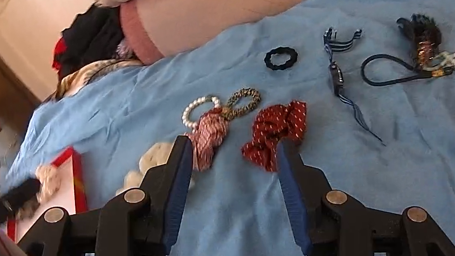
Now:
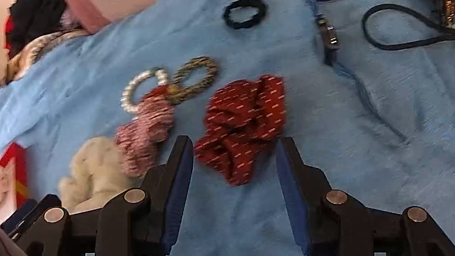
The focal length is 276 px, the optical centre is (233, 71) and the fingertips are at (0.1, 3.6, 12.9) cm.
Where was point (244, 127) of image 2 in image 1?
[279, 133]
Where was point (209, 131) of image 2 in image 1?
[254, 136]
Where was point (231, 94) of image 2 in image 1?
[270, 112]
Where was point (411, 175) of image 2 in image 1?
[386, 167]
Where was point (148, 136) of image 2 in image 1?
[208, 140]
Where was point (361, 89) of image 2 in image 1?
[357, 112]
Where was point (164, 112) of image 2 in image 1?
[220, 125]
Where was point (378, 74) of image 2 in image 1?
[370, 102]
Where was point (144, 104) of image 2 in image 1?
[204, 119]
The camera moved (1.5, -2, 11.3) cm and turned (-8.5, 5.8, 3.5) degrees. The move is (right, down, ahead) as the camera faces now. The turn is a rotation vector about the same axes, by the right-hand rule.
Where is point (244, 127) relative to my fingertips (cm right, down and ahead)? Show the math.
Match in image 1: (279, 133)
Lens distortion: small
Corrected for the turn = (279, 133) rotated by (8.5, -5.8, -3.5) degrees = (252, 89)
Disparity in y = 89 - 127 = -38 px
Pixels from centre = 89 - 71 = 18 px
Depth = (focal length * move down - pixels from centre * move ahead) / disparity = (276 * (-2) - 18 * 11.3) / (-38) = (-552 - 203.4) / (-38) = -755.4 / (-38) = 19.9 cm
Right of the camera = (x - centre x) * depth / focal length = (244 - 233) * 19.9 / 276 = 0.8 cm
Down from the camera = (y - centre y) * depth / focal length = (127 - 71) * 19.9 / 276 = 4.0 cm
From the fingertips = (right, down, depth) - fingertips = (0.8, 4.0, 19.9) - (0.1, 3.6, 12.9) = (0.7, 0.4, 7.0) cm
Between the fingers? no
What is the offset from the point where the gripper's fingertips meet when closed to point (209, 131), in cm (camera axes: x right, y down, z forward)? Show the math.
Match in image 1: (254, 136)
Lens distortion: small
Corrected for the turn = (254, 136) rotated by (8.5, -5.8, -3.5) degrees = (228, 93)
Disparity in y = 93 - 131 = -38 px
Pixels from centre = 93 - 71 = 22 px
Depth = (focal length * move down - pixels from centre * move ahead) / disparity = (276 * (-2) - 22 * 11.3) / (-38) = (-552 - 248.6) / (-38) = -800.6 / (-38) = 21.1 cm
Right of the camera = (x - centre x) * depth / focal length = (209 - 233) * 21.1 / 276 = -1.8 cm
Down from the camera = (y - centre y) * depth / focal length = (131 - 71) * 21.1 / 276 = 4.6 cm
From the fingertips = (right, down, depth) - fingertips = (-1.8, 4.6, 21.1) - (0.1, 3.6, 12.9) = (-1.9, 1.0, 8.2) cm
Between the fingers? no
